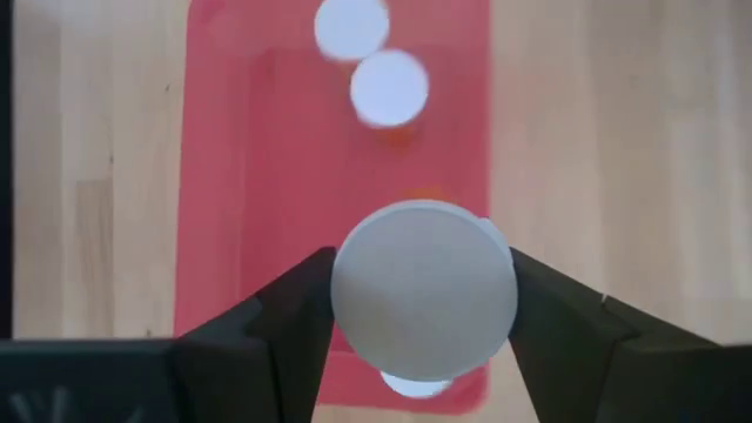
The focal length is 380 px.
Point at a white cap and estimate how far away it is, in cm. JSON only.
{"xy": [424, 281], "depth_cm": 9.3}
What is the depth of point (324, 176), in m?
0.292
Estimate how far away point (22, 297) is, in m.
0.318
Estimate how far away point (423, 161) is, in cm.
28.4
